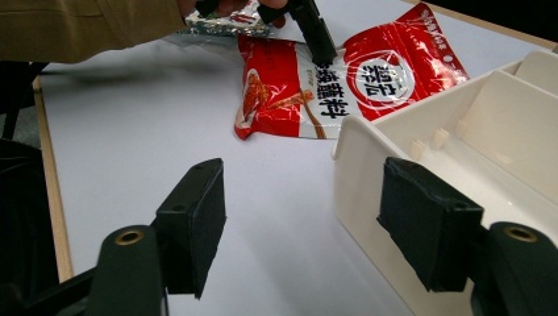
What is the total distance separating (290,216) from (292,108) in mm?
100

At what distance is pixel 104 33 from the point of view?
10.51 inches

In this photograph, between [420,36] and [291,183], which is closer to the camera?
[291,183]

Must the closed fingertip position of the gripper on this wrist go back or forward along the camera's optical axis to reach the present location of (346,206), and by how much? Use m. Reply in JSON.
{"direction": "forward", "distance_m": 0.050}

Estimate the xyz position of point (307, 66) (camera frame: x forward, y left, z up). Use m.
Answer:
(0.297, -0.030, 0.095)

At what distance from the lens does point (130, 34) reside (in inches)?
10.75

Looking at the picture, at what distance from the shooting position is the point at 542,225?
0.584 feet

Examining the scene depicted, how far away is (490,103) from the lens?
19.9 cm

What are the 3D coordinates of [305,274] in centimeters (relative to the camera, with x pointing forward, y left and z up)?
(16.6, -1.6, -6.8)

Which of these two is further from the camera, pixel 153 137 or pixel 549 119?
pixel 153 137

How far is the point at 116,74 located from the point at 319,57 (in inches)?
9.17

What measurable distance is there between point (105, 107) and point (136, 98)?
0.030 meters

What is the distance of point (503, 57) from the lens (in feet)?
1.059

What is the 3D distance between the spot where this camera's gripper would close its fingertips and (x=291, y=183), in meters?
0.100

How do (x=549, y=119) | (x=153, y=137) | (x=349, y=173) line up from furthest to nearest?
(x=153, y=137), (x=549, y=119), (x=349, y=173)

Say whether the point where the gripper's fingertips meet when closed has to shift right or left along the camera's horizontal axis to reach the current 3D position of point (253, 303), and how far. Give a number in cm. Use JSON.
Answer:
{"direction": "left", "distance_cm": 2.3}

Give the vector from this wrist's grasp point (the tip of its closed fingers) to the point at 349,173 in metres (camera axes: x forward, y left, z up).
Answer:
(0.029, -0.026, -0.001)

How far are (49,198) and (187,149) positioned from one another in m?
0.106

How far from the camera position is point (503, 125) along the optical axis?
7.75 inches

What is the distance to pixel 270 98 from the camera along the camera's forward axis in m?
0.254

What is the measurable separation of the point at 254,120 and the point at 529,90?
0.621 feet

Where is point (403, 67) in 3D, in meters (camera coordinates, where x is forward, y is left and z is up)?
(0.297, -0.130, 0.094)

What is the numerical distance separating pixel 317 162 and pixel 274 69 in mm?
112

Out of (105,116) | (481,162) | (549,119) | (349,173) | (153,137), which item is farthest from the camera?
(105,116)

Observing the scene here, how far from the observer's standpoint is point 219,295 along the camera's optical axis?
0.160 m

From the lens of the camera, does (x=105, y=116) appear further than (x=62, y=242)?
Yes

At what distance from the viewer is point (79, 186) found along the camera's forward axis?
0.717ft
